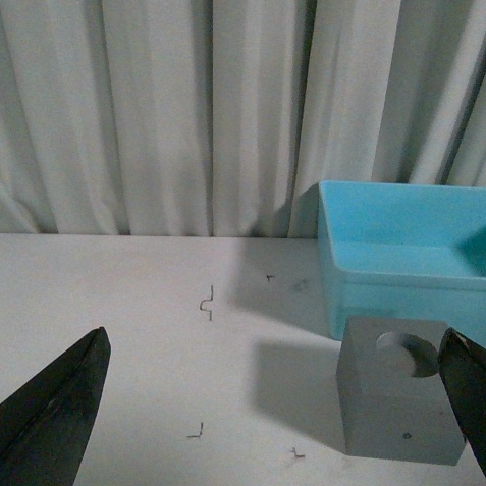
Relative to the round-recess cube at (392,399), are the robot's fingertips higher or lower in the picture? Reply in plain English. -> The robot's fingertips are higher in the picture.
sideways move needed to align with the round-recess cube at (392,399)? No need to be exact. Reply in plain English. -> Just about 0.11 m right.
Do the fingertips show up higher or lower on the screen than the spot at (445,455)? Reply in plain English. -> In the photo, the fingertips appear higher than the spot at (445,455).
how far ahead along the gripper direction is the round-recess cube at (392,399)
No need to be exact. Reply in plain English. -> 0.13 m forward.
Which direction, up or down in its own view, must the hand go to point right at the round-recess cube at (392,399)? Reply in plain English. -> Should be down.
